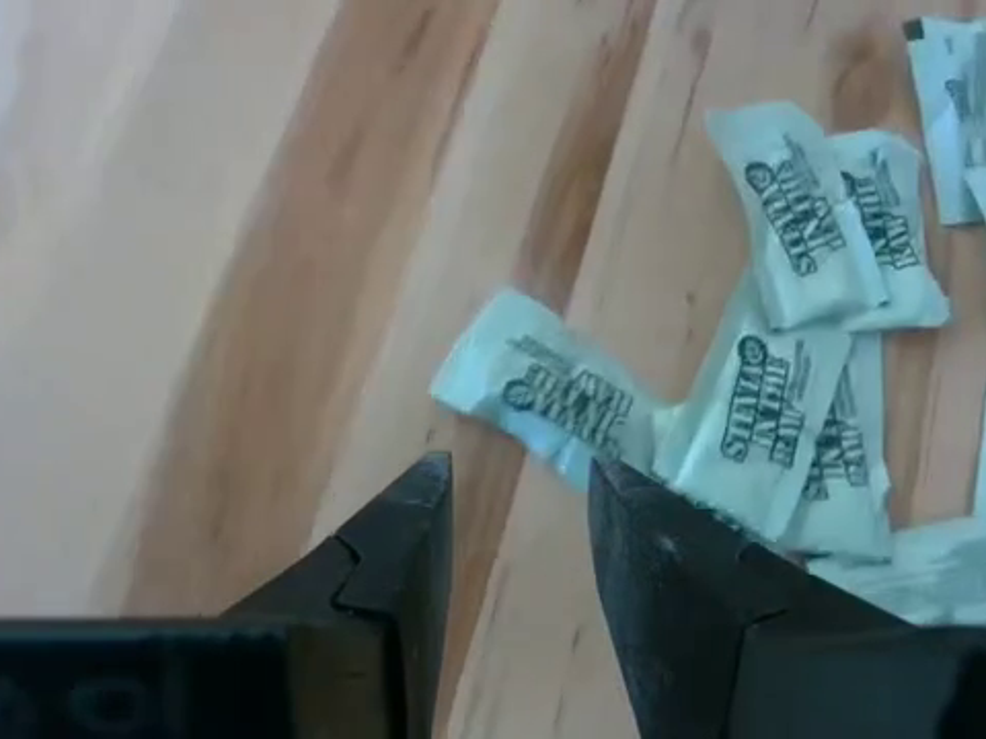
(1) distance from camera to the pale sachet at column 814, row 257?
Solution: 17.7 cm or so.
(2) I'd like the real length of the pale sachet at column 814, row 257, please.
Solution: I'd put the pale sachet at column 814, row 257 at 6.4 cm.
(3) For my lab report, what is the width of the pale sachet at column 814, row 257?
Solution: About 2.9 cm, judging by the image.
